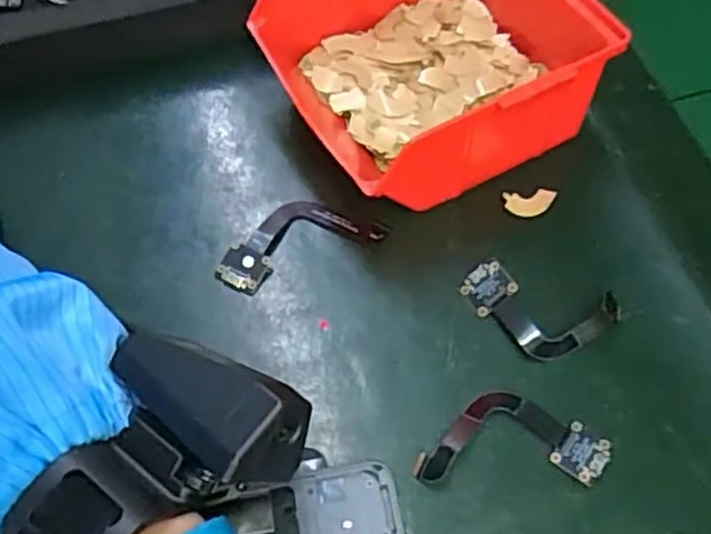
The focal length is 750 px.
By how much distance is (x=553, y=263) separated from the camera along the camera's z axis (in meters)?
0.338

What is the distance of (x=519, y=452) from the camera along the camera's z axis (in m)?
0.300

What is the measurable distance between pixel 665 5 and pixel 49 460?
1.545ft

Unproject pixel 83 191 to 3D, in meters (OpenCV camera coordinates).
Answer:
(-0.133, -0.037, 0.368)

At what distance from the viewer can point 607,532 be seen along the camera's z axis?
0.286 m

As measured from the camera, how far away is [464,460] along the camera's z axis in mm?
297

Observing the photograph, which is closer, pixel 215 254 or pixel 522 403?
pixel 522 403

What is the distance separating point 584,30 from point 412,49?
85 millimetres

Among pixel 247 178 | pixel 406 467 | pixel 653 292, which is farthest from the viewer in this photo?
pixel 247 178

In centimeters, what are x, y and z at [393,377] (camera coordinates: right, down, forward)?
(1.6, 4.7, 31.7)

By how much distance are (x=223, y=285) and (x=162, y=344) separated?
0.079 m

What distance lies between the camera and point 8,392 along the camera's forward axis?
0.230 metres

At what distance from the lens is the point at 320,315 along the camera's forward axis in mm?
331

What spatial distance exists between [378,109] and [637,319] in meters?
0.154

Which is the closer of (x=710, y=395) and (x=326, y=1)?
(x=710, y=395)

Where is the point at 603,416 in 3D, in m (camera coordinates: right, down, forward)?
(0.101, 0.061, 0.306)

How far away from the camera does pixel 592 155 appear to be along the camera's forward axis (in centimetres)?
36.6

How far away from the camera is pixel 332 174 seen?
1.192ft

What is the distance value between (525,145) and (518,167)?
18 mm

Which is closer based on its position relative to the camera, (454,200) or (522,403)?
(522,403)

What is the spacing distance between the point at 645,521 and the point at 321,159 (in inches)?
8.34

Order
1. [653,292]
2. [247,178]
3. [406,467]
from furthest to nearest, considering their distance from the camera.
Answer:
1. [247,178]
2. [653,292]
3. [406,467]

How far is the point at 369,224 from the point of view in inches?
13.82
